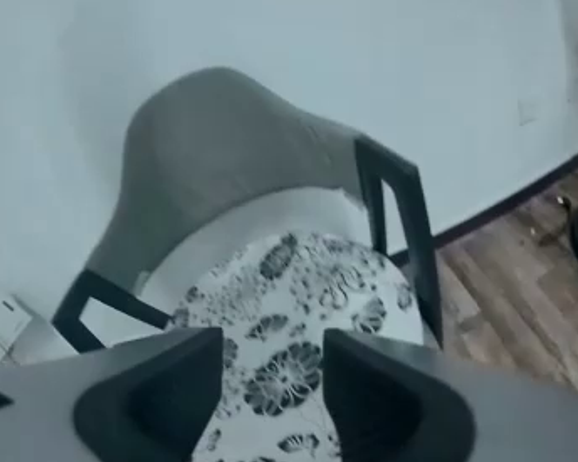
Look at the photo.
<question>Between the spot at pixel (452, 194) and the spot at pixel (46, 266), what's the distance in centimeters?</question>
<answer>140.5</answer>
<question>Depth estimate for the spot at pixel (110, 244), please. I need it in centimeters.</question>
<answer>39.9</answer>
<question>Need depth of the spot at pixel (362, 227) from the camera. I need it in centimeters.</question>
<answer>68.8</answer>
<question>The spot at pixel (478, 351) closer than the spot at pixel (46, 266)? Answer yes or no.</question>
<answer>Yes.</answer>
<question>Let me know the depth of the spot at pixel (123, 5). I need it in centimeters.</question>
<answer>32.6</answer>
